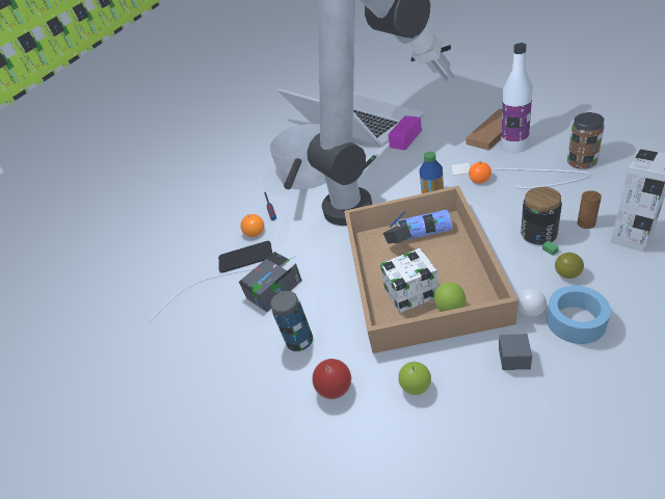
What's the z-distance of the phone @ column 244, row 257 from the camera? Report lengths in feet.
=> 4.3 feet.
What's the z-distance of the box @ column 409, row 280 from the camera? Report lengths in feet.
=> 3.4 feet.
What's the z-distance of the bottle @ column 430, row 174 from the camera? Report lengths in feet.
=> 4.1 feet.
